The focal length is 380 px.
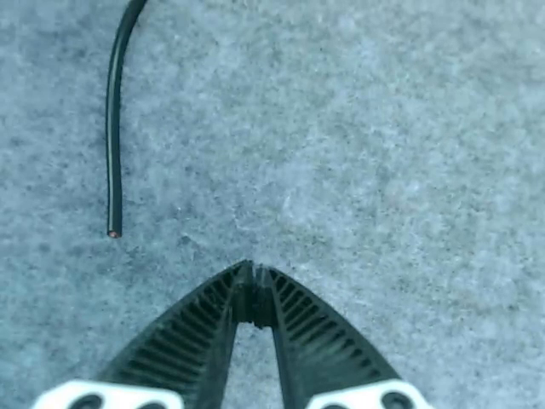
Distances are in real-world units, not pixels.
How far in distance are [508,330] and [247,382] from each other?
97 mm

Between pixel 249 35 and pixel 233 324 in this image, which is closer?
pixel 233 324

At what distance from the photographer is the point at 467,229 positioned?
147mm

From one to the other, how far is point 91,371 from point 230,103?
0.351ft

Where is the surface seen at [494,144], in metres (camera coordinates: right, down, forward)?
(0.084, -0.024, 0.153)

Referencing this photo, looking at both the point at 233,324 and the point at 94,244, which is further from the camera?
the point at 94,244

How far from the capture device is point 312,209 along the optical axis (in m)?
0.144

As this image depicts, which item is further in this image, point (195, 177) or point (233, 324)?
point (195, 177)

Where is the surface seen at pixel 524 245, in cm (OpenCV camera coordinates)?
(9.3, 1.6, 14.7)

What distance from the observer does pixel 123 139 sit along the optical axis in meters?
0.145

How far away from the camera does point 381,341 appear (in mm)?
139

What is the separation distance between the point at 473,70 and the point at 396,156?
5.1 centimetres

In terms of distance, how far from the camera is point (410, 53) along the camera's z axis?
0.157m

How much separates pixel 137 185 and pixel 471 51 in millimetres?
144

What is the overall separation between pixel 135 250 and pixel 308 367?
0.267 feet

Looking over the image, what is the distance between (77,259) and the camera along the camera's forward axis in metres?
0.136

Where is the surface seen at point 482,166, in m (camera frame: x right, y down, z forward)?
(0.078, -0.015, 0.151)

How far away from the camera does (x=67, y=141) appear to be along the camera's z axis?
143mm

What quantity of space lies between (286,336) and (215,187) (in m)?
0.067

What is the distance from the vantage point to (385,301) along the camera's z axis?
141 mm

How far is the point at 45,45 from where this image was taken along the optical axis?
5.86 inches
